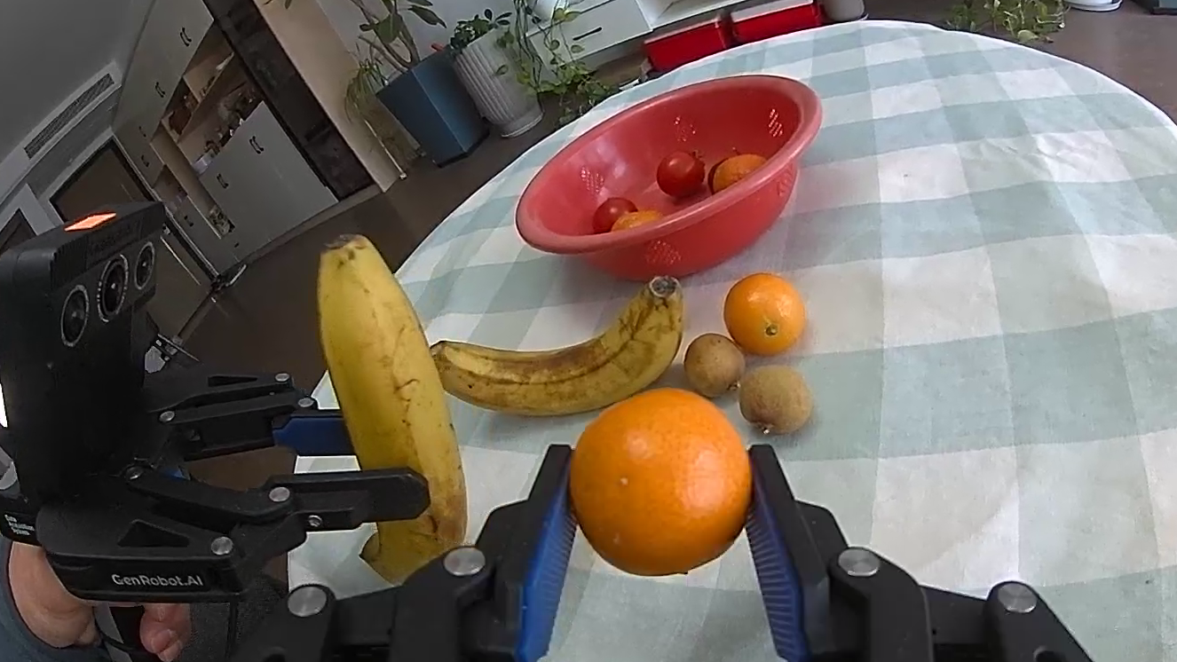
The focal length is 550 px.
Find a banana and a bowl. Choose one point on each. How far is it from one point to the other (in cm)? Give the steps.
Banana: pixel (568, 373), depth ≈ 25.1 cm
Bowl: pixel (568, 240), depth ≈ 26.9 cm
Offset in the image plane ≈ 6.5 cm
Depth offset = 26.9 − 25.1 = 1.8 cm
Total distance = √(offset in the image plane² + depth offset²) = √(6.5² + 1.8²) = 6.7 cm
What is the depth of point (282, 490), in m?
0.13
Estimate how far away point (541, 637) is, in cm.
7.5
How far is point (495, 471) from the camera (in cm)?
26.2
